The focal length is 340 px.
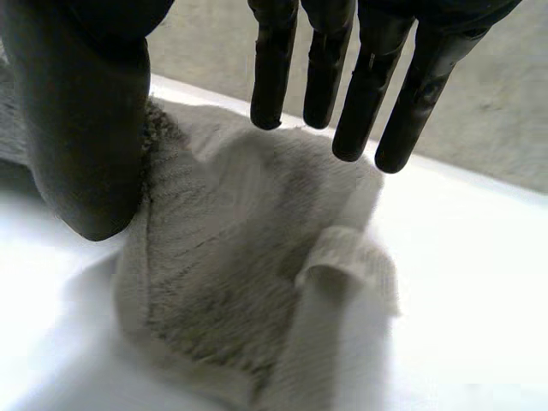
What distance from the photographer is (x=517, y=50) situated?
1.711 feet

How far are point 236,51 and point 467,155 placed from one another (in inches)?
18.29

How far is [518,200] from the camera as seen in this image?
0.525 m

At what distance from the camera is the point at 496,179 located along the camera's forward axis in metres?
0.584

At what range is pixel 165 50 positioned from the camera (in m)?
0.692

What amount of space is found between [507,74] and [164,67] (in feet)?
2.061

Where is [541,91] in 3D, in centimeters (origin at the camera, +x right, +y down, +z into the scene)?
(42.8, -17.7, 52.9)

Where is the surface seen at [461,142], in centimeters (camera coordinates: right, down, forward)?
(33.2, -10.5, 58.5)

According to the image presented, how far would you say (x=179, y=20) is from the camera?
0.664 metres

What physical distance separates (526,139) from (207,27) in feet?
1.980

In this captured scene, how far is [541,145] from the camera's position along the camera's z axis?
55.1cm

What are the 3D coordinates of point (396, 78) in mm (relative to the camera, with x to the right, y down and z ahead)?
(218, -216, 582)

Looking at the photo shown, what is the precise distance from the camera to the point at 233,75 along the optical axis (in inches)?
26.23

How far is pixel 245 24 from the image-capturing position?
2.063 ft

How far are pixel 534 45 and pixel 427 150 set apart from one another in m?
0.212

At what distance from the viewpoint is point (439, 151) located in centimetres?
60.0

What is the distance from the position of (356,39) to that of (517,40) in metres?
0.244

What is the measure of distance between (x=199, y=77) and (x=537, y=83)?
1.941 ft
